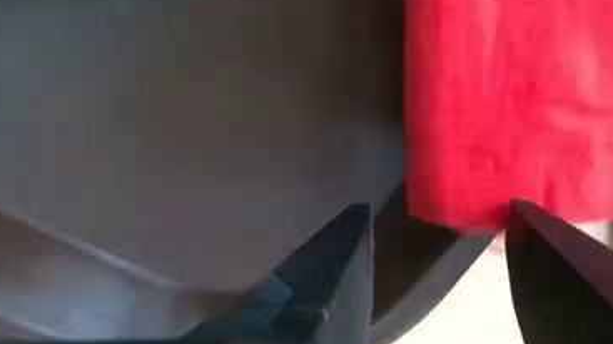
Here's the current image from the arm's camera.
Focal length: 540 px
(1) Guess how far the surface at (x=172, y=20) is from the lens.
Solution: 12.9 cm
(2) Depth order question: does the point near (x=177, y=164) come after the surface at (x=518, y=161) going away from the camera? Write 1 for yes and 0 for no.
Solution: 1
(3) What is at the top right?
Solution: It looks like a bright red piece of cloth or similar soft material.
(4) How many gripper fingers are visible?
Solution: Two.
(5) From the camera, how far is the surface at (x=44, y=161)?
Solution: 14.2 cm
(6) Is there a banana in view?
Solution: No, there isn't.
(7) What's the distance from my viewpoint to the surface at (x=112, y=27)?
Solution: 13.0 cm
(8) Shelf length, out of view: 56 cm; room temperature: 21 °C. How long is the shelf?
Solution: The shelf is 56 cm long.
